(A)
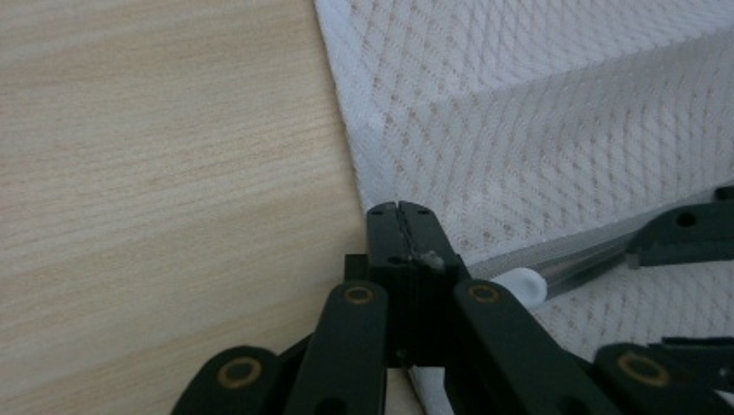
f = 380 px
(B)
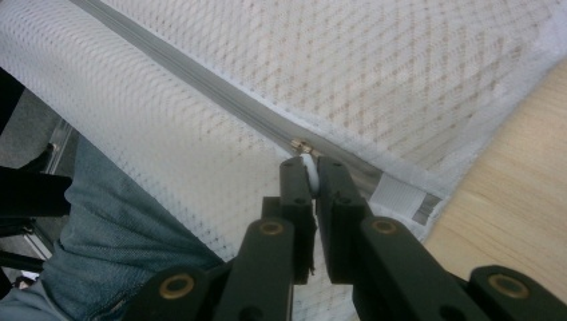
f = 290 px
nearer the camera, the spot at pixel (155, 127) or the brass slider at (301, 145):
The brass slider at (301, 145).
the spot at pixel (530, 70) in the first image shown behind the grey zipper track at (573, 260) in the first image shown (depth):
0.9 in.
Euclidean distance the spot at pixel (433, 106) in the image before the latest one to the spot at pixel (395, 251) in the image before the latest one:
2.6 in.
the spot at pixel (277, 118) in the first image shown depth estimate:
4.5 in.
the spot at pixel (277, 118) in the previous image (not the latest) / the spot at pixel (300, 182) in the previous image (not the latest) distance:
0.8 in.
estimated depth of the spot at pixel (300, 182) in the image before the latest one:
4.4 in.
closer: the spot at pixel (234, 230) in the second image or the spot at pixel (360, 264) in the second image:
The spot at pixel (360, 264) in the second image.
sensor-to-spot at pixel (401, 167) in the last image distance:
5.7 in.
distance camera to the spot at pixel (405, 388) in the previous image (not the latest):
3.7 in.
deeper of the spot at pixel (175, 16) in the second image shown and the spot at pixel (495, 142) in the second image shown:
The spot at pixel (175, 16) in the second image shown.
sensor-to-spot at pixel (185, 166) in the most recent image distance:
7.4 in.
